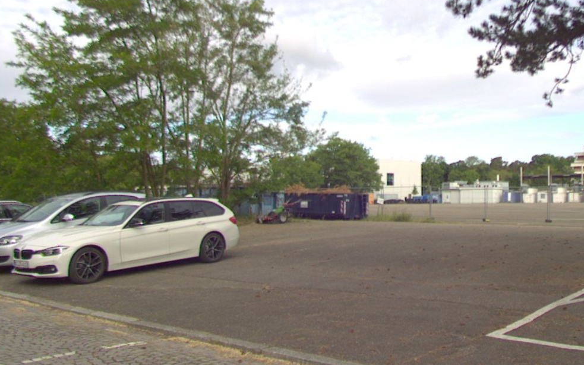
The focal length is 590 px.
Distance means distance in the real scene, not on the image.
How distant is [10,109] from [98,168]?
11.1 feet

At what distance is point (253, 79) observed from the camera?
26736mm

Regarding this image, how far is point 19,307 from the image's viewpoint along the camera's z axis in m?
9.69

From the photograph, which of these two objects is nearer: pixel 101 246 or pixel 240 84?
pixel 101 246

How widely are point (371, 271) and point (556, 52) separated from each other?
230 inches

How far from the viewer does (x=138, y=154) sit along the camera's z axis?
1999 centimetres

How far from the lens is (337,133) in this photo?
2544 cm

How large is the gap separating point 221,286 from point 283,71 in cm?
1937

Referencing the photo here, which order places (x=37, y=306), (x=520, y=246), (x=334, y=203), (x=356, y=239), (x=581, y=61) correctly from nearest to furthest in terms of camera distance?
(x=37, y=306)
(x=581, y=61)
(x=520, y=246)
(x=356, y=239)
(x=334, y=203)

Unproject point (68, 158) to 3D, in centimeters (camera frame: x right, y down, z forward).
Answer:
(-782, -83, 2216)

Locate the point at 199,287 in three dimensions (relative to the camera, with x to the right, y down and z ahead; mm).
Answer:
(-1526, 1724, 10315)

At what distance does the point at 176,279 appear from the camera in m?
11.3

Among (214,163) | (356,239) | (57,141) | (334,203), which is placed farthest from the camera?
(334,203)

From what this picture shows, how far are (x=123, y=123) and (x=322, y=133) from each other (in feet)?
27.4

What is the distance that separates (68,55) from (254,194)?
8.85 m

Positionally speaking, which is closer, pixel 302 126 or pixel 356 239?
pixel 356 239

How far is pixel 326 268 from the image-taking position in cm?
1165

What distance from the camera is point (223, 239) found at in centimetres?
1348

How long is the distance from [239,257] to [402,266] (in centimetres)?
438

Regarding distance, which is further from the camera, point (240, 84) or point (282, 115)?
point (282, 115)

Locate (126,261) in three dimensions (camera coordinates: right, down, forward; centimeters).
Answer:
(-308, 145, 1168)

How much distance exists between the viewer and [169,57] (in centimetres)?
1984

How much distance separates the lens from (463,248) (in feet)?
45.8
